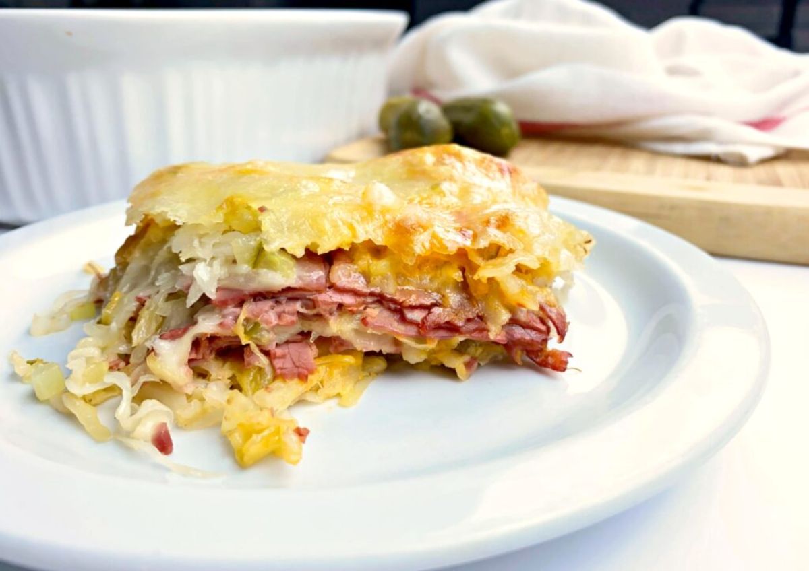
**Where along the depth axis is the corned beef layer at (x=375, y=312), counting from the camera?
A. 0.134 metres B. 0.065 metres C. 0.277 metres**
C

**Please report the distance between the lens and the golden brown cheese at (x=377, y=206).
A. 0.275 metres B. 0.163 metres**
A

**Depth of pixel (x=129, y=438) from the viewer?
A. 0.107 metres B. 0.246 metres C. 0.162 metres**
B

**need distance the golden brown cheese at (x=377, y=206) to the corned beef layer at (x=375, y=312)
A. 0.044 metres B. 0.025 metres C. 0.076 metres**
B

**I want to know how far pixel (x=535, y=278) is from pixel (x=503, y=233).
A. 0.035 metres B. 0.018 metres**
B

